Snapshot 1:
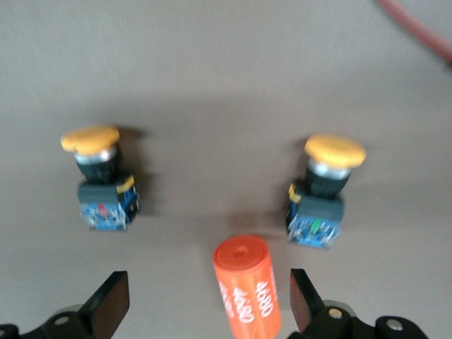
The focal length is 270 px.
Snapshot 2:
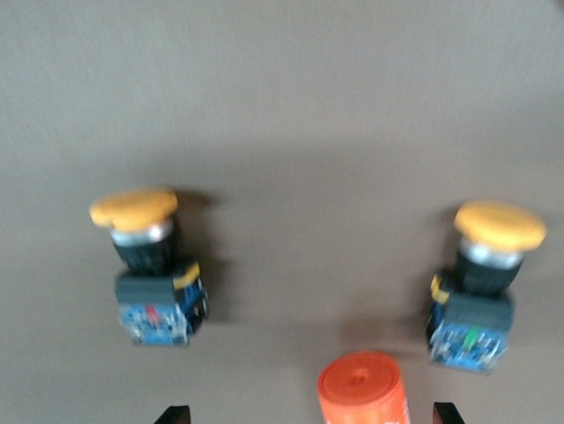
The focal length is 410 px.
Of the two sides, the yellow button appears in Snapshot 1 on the right.
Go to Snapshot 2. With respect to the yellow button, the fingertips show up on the left side of the frame.
